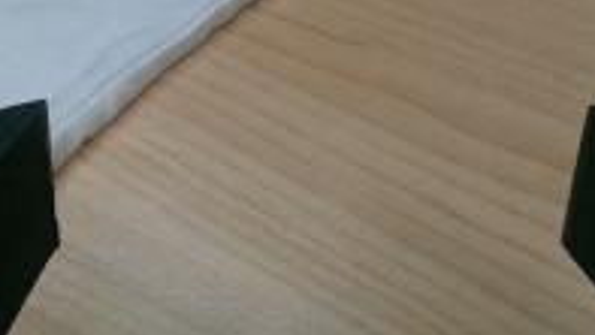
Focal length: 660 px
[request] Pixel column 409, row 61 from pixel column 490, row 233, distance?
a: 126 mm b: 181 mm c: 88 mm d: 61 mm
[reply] d
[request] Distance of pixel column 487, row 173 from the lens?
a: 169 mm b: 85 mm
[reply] a
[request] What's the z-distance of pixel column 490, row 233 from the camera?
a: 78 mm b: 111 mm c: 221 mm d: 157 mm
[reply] d
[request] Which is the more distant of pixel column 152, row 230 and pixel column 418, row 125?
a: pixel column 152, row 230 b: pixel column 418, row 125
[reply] b
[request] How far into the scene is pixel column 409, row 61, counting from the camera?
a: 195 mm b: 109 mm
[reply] a
